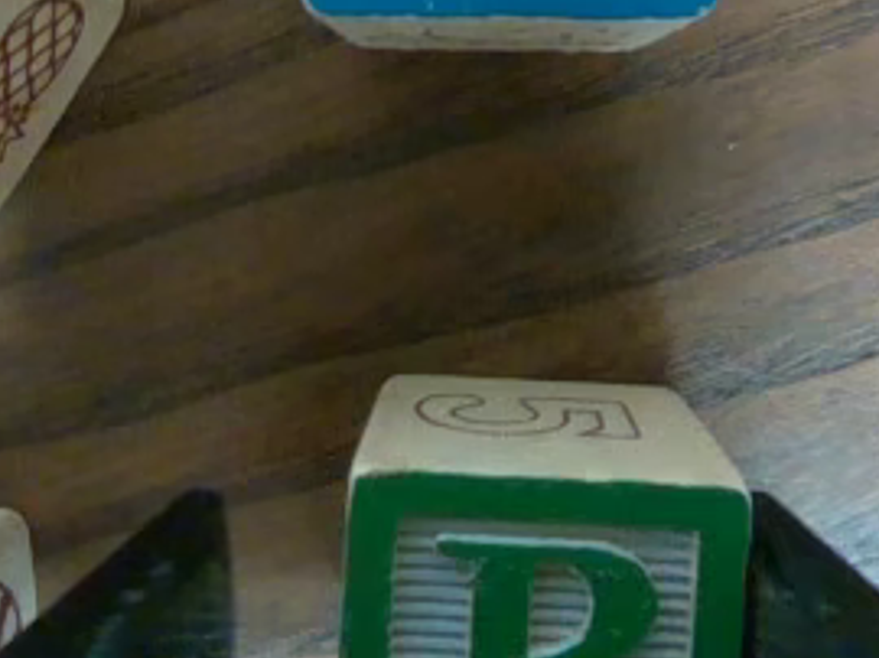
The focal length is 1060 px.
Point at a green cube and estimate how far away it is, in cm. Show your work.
Pixel: (545, 493)
Endpoints: (345, 568), (741, 587)
Span in the image = sqrt((741 - 345)**2 + (587 - 568)**2) = 396 px
Physical span ~ 2.9 cm
Depth = focal length * physical span / span in the image = 1060 * 2.9 / 396 = 7.8 cm
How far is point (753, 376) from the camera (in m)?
0.107
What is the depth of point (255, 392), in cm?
10.8
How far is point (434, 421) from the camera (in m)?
0.091
